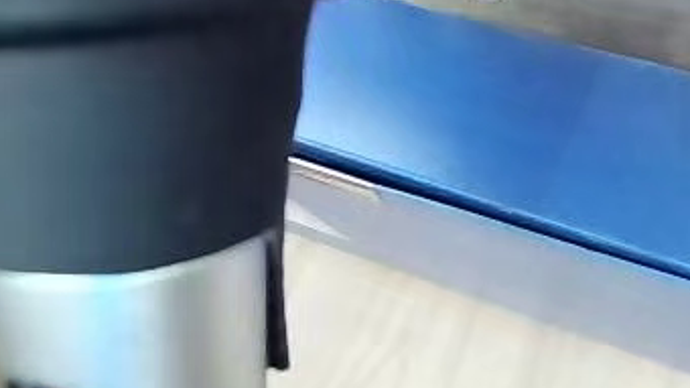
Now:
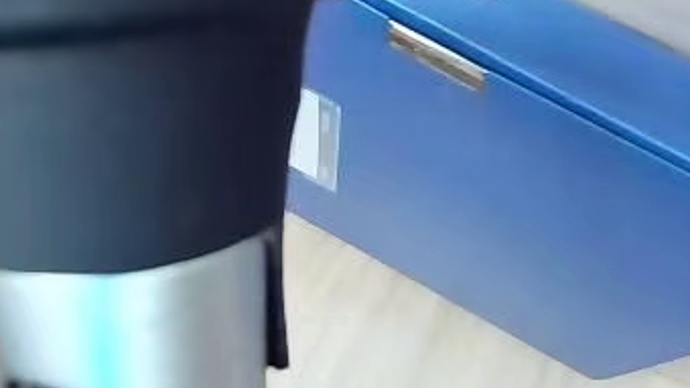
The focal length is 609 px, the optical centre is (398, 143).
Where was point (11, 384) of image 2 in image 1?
on the gripper
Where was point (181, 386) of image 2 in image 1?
on the gripper
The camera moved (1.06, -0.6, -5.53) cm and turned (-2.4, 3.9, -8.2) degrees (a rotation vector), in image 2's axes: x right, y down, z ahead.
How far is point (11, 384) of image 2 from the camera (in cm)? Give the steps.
Match in image 1: it moves with the camera, so can't triangulate
Estimated depth ≈ 6.6 cm
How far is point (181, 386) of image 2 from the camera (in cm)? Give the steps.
Match in image 1: it moves with the camera, so can't triangulate
Estimated depth ≈ 6.4 cm
